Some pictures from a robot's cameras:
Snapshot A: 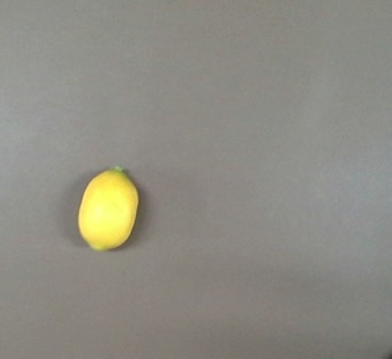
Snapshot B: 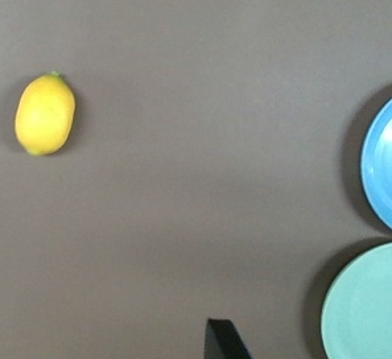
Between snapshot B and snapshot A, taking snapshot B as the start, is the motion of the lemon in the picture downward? Yes.
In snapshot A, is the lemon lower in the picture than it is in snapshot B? Yes.
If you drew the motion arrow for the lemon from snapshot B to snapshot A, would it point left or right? Right.
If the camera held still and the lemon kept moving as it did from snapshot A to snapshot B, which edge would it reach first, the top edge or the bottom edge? The top edge.
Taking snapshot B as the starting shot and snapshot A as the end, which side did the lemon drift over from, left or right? Left.
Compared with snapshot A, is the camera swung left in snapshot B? No.
